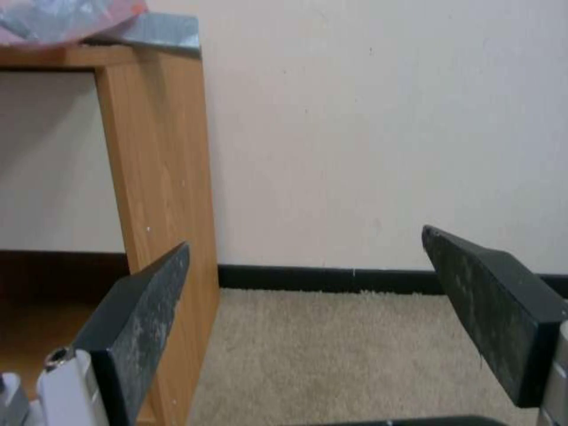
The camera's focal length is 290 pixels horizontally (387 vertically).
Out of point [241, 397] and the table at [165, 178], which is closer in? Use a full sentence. From the camera's viewpoint, the closer of point [241, 397] and the table at [165, 178] is the table at [165, 178].
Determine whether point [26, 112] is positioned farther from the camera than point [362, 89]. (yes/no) no
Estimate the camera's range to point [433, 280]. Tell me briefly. Measured from the camera, point [433, 280] is 75 cm away.
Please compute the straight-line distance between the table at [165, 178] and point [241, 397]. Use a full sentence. In the real scene, the table at [165, 178] and point [241, 397] are separated by 34 cm, point to point.
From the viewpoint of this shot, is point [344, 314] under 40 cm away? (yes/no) no
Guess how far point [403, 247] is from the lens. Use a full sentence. In this image, the depth of point [403, 247] is roughly 73 cm.
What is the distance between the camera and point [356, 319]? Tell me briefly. Point [356, 319] lies at roughly 70 cm from the camera.
